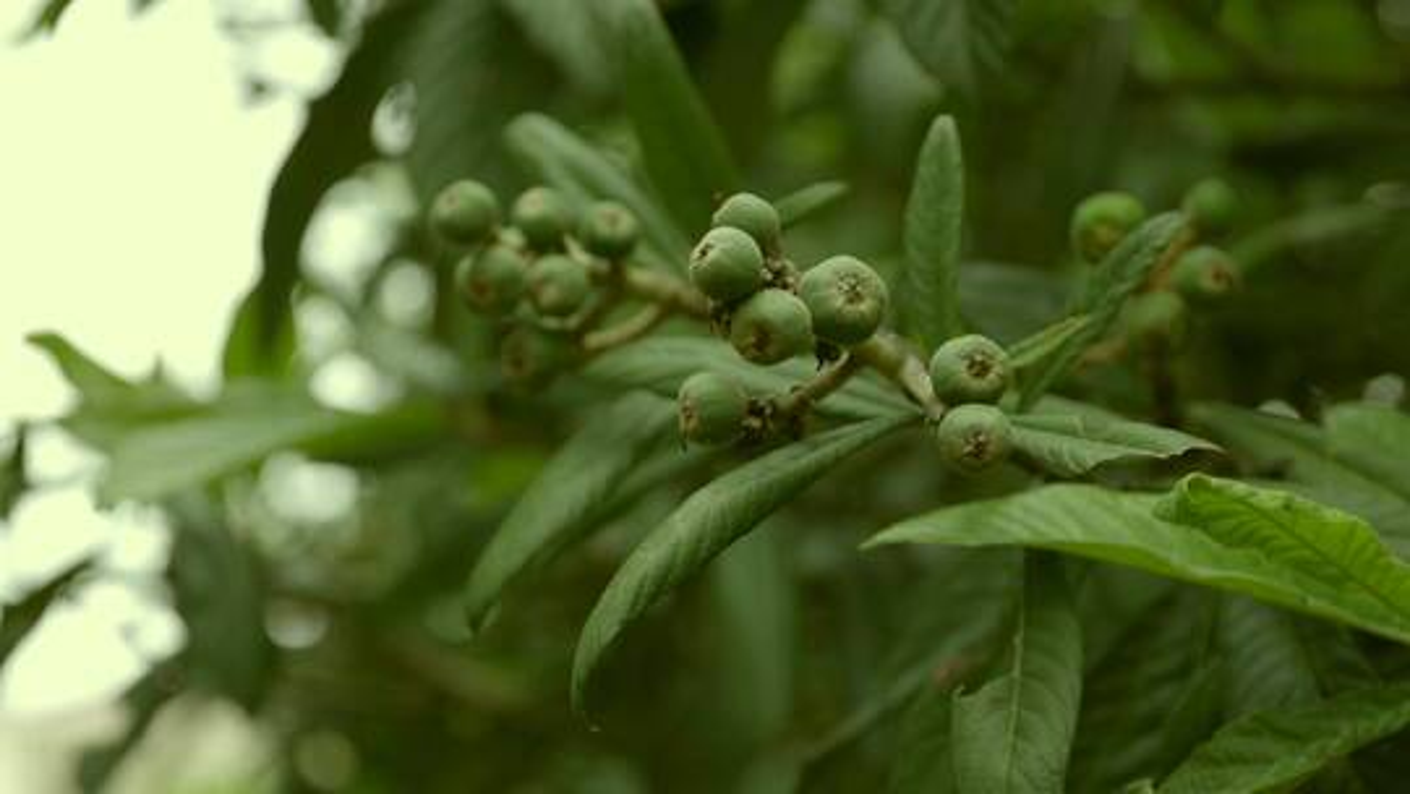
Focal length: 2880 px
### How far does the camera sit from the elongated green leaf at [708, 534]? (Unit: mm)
526mm

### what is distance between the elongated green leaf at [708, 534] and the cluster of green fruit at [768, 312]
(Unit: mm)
42mm

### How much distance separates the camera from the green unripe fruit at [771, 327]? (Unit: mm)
522mm

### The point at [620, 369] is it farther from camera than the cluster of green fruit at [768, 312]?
Yes

